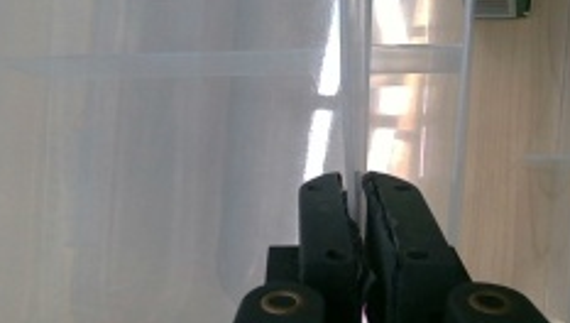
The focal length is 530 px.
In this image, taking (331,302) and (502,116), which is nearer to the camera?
(331,302)

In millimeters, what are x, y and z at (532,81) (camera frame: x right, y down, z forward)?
(115, -37, 246)

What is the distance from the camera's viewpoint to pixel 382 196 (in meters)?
0.103

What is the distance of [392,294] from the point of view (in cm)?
8.1

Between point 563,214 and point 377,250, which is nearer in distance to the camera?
point 377,250

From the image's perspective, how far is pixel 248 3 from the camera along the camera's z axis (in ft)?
0.668

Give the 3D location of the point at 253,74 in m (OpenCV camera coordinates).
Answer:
(-0.012, -0.033, 0.203)

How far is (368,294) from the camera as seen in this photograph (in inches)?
3.63

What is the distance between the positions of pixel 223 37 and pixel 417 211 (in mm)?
134

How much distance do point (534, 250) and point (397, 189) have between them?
165 millimetres

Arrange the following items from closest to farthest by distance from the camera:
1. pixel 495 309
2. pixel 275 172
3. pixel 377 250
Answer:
pixel 495 309, pixel 377 250, pixel 275 172

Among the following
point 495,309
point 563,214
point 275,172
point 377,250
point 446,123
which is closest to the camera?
point 495,309

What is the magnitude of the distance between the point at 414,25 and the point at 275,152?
0.117 meters

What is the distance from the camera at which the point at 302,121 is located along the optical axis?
0.646ft

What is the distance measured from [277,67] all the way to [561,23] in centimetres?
13.9

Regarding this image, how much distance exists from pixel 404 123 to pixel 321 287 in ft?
0.664

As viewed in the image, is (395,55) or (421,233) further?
(395,55)

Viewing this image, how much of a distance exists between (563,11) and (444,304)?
0.701ft

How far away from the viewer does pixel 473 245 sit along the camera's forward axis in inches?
9.93

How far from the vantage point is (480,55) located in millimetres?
256

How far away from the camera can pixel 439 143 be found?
0.265m

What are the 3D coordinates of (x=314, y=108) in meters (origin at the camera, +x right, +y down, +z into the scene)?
(0.011, -0.019, 0.195)

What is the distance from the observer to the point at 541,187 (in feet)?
0.793
